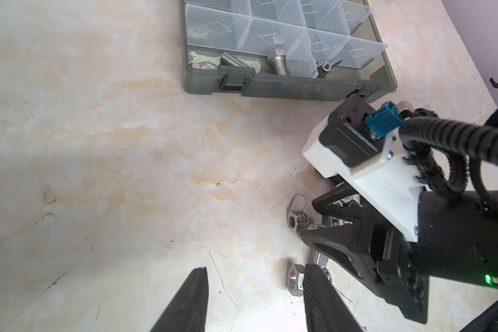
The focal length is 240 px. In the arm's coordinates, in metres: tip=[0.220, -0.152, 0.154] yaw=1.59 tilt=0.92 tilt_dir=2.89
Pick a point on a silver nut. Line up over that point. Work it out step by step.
Silver nut: at (296, 270)
Where the gripper would land: (198, 267)
Offset right in the image ≈ 0.094 m
Offset up in the image ≈ -0.004 m
Image right, in the arm's axes = (cos(yaw), sin(yaw)) = (cos(1.59), sin(1.59)) = (-0.019, 1.000)
Image up, in the arm's axes = (-sin(yaw), cos(yaw)) = (-1.000, -0.019)
Move = offset right × image right + offset up × image up = 0.094 × (-0.019, 1.000) + (-0.004) × (-1.000, -0.019) = (0.002, 0.094) m
New position = tip + move = (0.220, -0.152) + (0.002, 0.094) = (0.222, -0.058) m
Length of the move = √(0.002² + 0.094²) = 0.094 m
Lined up to begin with (within 0.02 m)? 0.094 ≥ 0.02, so no
